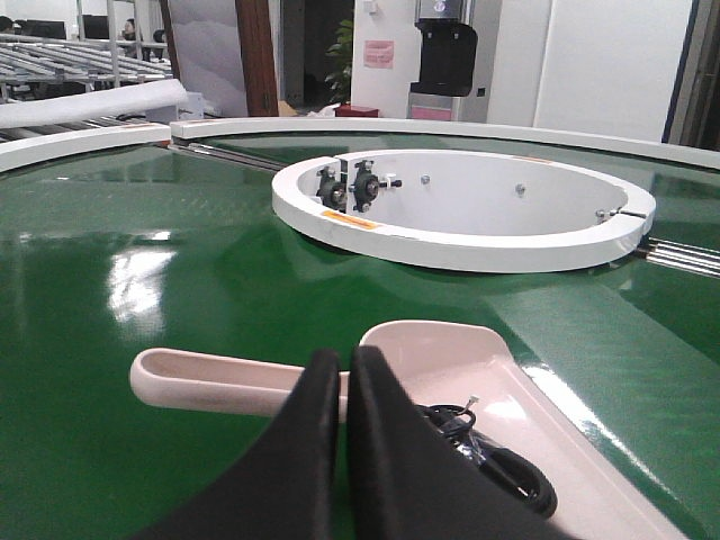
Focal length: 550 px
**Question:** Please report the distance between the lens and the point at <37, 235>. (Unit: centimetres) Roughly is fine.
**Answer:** Approximately 70cm

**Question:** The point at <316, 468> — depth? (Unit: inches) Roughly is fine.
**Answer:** Approximately 3in

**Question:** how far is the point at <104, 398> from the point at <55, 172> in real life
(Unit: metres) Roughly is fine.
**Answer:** Approximately 0.75m

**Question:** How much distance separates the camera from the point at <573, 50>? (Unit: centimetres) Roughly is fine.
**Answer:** Approximately 338cm

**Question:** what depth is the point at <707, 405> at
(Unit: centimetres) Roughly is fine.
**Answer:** Approximately 42cm

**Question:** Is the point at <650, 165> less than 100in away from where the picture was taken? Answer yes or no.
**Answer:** Yes

